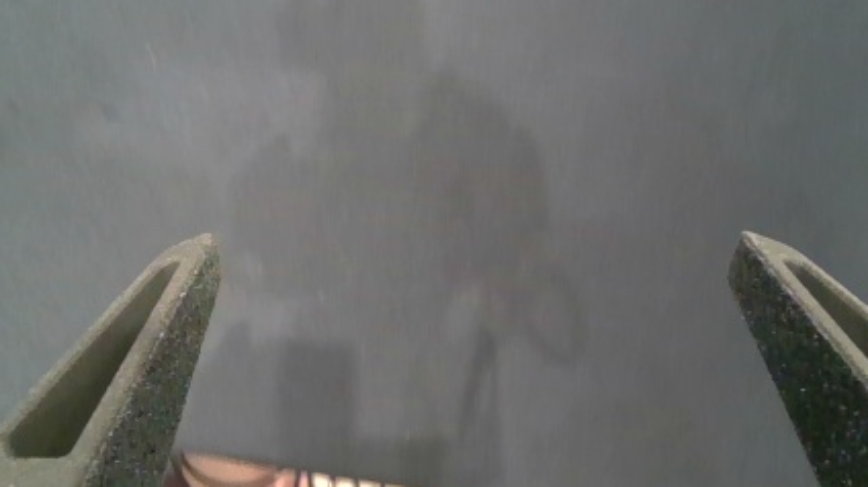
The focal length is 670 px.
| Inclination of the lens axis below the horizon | 75° |
